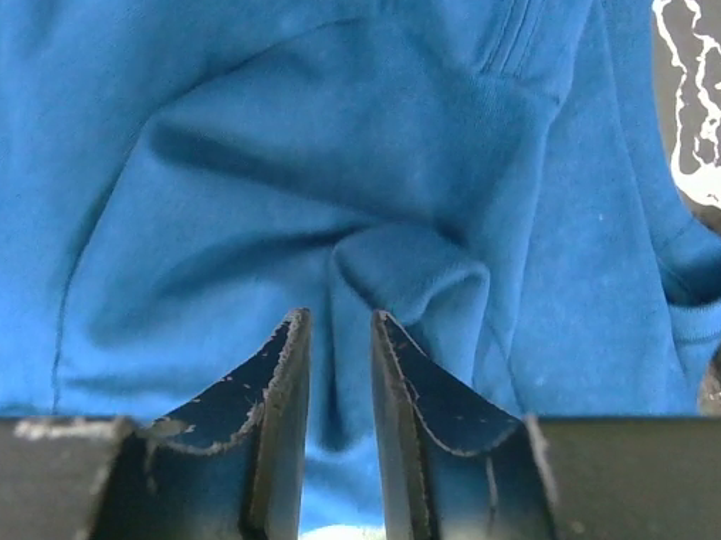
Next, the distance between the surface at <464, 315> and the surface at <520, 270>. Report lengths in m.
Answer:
0.026
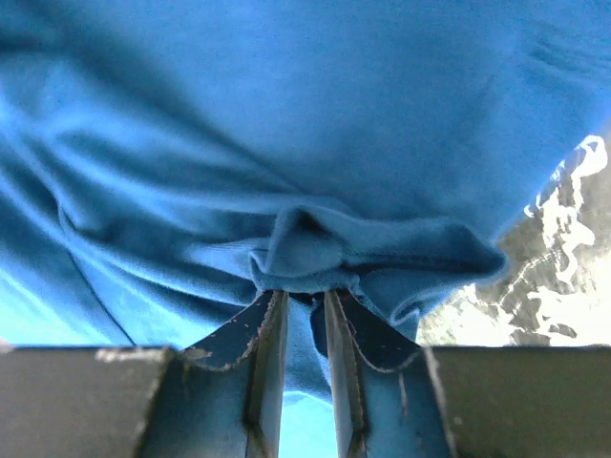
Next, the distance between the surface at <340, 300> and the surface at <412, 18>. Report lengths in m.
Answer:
0.080
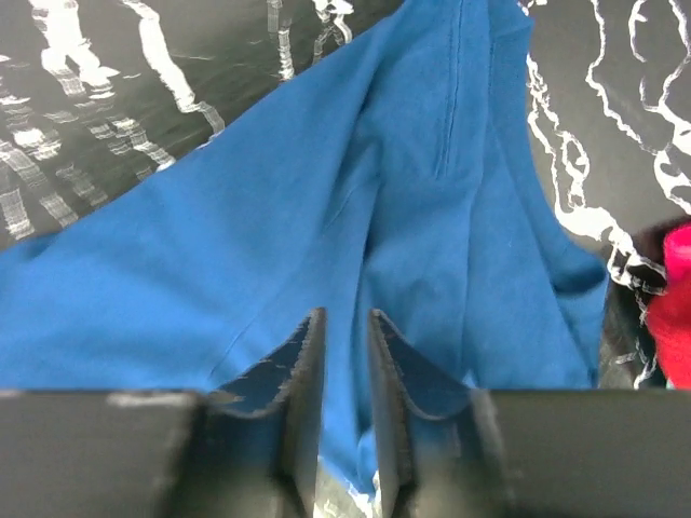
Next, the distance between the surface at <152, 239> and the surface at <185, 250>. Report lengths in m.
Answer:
0.022
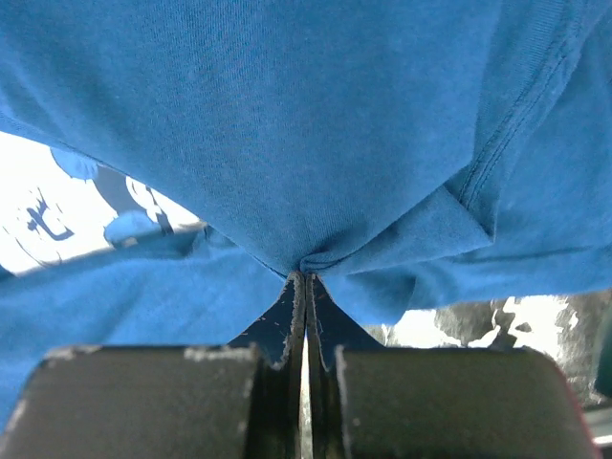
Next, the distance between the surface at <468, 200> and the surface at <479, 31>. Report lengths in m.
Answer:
0.071
